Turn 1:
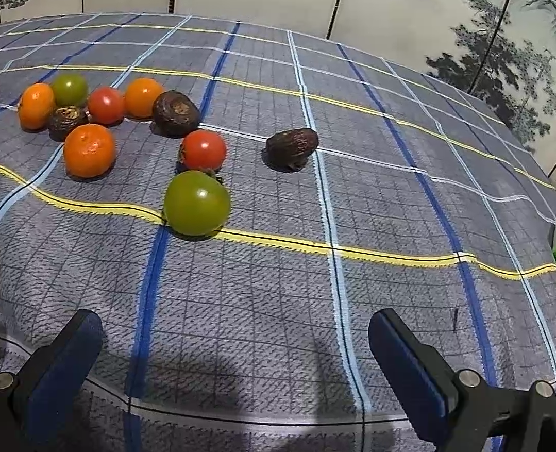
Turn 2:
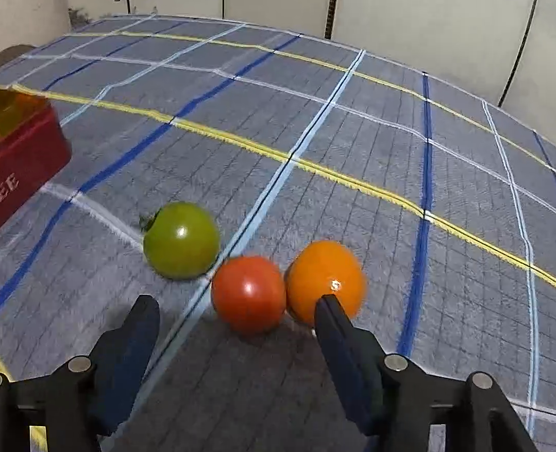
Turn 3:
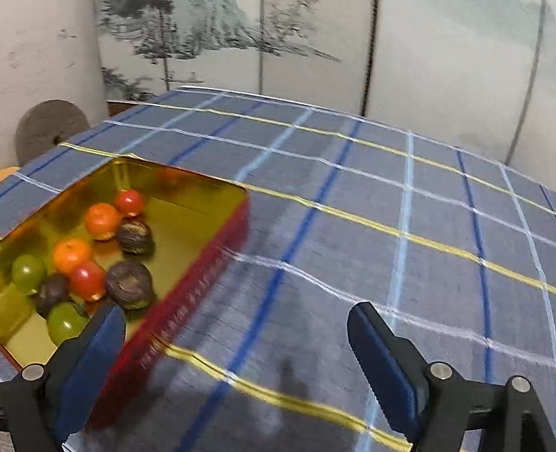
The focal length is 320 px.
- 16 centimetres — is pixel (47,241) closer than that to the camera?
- no
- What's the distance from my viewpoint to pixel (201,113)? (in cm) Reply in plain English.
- 57.8 centimetres or so.
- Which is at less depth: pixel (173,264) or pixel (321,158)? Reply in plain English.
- That would be pixel (173,264).
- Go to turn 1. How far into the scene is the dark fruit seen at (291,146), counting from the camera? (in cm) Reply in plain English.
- Its depth is about 22.5 centimetres.
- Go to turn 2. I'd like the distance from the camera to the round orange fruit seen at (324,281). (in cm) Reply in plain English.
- Close to 13.2 centimetres.
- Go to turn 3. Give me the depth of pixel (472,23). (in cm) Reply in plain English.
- Looks like 62.2 centimetres.
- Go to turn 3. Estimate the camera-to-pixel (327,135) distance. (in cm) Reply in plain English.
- 53.0 centimetres from the camera.
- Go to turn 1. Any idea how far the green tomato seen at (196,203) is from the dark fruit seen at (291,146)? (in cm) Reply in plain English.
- It comes to 9.3 centimetres.
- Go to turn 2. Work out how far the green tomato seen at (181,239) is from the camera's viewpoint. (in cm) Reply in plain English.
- Somewhere near 13.9 centimetres.
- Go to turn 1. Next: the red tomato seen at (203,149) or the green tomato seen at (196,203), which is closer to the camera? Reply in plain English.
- The green tomato, by the look of it.
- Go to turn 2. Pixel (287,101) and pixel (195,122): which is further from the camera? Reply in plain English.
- The farther one is pixel (287,101).
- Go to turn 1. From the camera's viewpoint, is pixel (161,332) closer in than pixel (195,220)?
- yes
